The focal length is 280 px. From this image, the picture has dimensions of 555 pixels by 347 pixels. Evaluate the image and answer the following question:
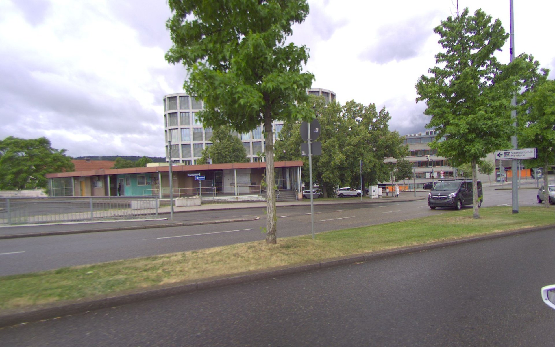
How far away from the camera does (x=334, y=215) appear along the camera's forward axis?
14686mm

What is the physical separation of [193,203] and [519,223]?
19374 millimetres

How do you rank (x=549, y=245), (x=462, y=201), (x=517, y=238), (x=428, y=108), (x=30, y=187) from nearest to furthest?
1. (x=549, y=245)
2. (x=517, y=238)
3. (x=428, y=108)
4. (x=462, y=201)
5. (x=30, y=187)

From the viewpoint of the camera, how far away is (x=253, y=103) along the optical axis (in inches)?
173

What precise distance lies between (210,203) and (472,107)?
17664 mm

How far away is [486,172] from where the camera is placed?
7243 cm

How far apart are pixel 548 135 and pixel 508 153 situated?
2.46 m

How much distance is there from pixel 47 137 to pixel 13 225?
150ft

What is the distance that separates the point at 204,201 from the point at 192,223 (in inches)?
459

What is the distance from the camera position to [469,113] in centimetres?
1053

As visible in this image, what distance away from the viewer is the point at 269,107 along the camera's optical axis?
19.1ft

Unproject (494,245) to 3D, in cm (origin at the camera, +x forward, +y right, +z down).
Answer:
(647, 489, 152)

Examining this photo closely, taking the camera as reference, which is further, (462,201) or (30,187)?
(30,187)

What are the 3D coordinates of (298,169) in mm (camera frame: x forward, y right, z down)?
(28276, 1856, -599)

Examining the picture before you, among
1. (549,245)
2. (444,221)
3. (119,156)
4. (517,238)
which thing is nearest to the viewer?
(549,245)

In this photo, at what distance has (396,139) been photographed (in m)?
33.1

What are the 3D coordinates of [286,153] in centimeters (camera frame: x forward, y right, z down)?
(3764, 91, -274)

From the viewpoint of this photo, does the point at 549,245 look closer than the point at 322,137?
Yes

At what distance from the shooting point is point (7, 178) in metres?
37.6

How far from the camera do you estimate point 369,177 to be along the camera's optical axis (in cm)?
3800

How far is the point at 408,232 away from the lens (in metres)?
7.24

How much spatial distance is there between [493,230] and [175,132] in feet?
222
